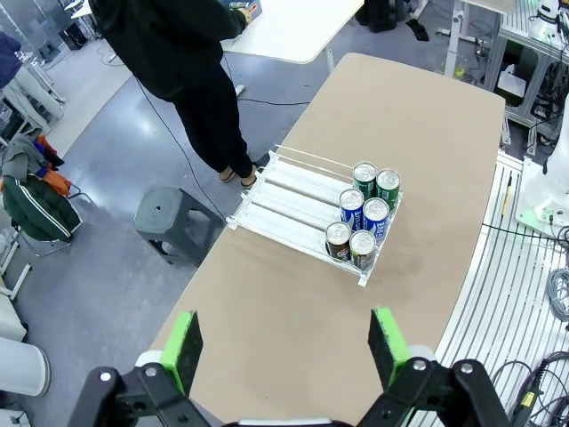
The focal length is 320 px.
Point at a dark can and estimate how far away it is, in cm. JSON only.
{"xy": [339, 231], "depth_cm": 63.2}
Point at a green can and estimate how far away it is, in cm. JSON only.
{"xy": [388, 180], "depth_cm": 63.8}
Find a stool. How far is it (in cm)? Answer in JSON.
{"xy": [164, 208], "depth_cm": 150.6}
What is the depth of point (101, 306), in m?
1.816
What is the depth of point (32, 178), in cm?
162.1
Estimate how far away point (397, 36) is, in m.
2.427
